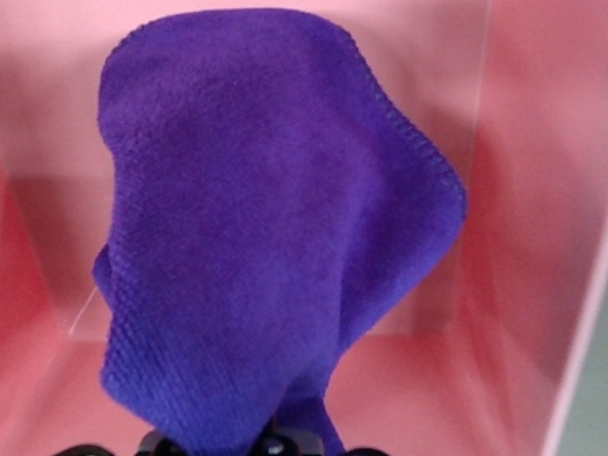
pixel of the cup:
Not visible
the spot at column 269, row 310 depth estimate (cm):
12.4
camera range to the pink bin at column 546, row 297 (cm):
18.9
